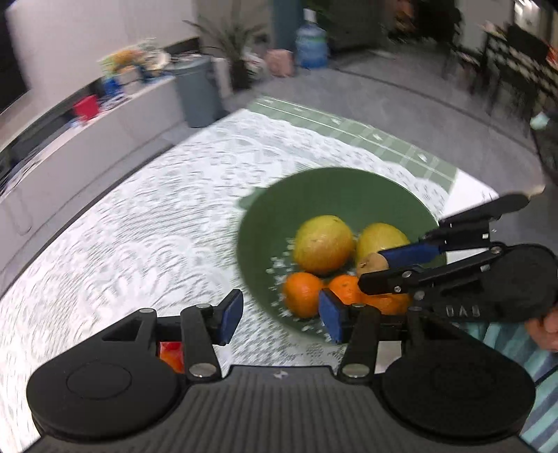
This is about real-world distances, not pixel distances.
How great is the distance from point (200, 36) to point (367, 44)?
82.65 inches

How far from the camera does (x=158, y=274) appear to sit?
30.7 cm

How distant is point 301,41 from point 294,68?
274mm

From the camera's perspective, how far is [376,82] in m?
1.75

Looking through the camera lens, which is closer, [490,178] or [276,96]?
[490,178]

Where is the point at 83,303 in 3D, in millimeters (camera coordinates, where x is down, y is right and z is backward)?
(100, -278, -282)

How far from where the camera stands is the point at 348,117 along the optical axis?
1.36 metres

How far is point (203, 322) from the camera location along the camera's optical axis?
0.09 m

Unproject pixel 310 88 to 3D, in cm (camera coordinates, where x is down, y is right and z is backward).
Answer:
(-105.1, 22.1, -167.6)

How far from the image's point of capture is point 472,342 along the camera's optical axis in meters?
0.06

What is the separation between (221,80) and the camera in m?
1.50

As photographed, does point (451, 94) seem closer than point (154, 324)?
No

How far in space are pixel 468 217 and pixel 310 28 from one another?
7.850 feet

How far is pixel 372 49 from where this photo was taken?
2.59m

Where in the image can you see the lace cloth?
[140,244]

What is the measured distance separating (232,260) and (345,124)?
373 mm

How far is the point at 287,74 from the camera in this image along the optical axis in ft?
6.06

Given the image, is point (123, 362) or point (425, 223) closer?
point (123, 362)
